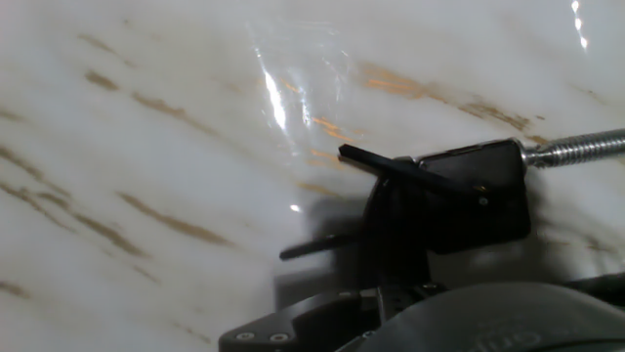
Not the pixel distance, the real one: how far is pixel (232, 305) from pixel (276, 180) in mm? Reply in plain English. Somewhere around 81 mm.
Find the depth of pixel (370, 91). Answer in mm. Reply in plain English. 259 mm from the camera.
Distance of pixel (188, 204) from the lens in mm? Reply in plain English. Approximately 262 mm.
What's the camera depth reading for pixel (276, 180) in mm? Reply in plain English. I'd say 262 mm.
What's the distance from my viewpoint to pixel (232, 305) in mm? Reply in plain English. 268 mm from the camera.
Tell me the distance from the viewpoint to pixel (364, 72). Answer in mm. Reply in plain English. Somewhere near 258 mm.
